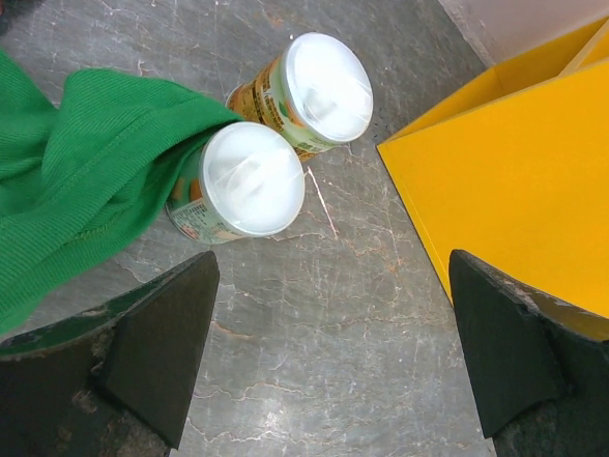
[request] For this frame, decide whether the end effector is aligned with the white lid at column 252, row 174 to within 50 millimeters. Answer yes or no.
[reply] No.
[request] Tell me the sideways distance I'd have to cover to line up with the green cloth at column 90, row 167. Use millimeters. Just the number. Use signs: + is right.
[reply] -122
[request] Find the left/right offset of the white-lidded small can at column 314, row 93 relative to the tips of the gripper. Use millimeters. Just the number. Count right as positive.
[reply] -11
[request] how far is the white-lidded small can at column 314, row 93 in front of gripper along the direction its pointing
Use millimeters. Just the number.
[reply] 141
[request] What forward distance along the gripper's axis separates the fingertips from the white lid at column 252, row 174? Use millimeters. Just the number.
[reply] 83
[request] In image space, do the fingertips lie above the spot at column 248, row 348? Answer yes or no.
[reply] Yes.
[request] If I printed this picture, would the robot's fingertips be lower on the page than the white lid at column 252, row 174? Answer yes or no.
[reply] Yes.
